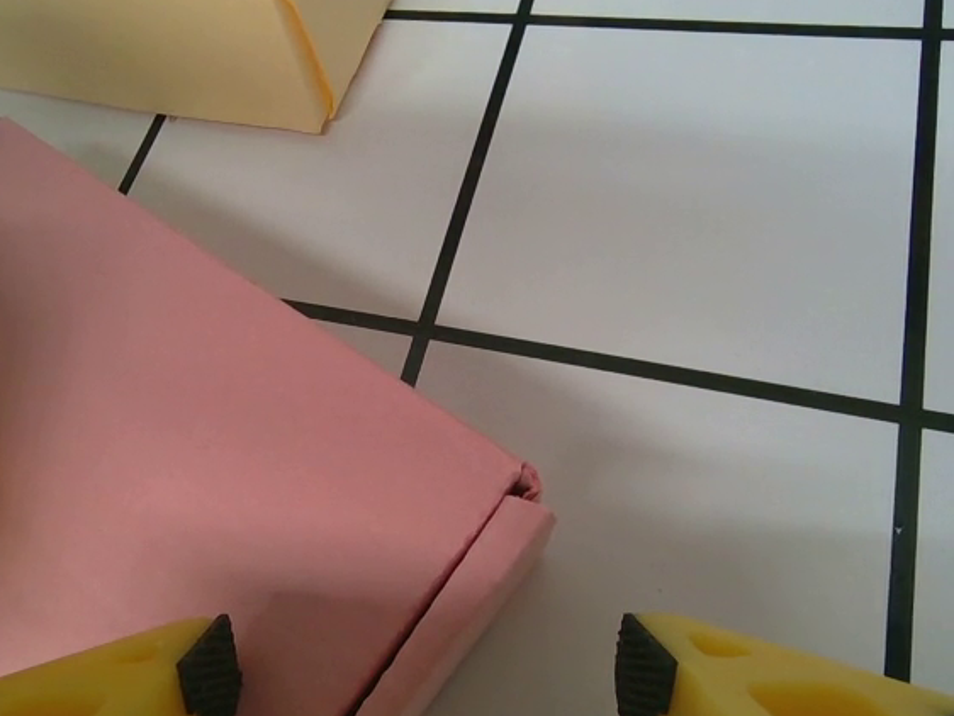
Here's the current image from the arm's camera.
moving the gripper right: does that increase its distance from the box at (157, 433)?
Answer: yes
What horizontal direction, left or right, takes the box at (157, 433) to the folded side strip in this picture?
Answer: right
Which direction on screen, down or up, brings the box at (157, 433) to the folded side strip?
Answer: down
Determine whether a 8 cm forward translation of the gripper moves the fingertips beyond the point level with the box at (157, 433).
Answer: yes
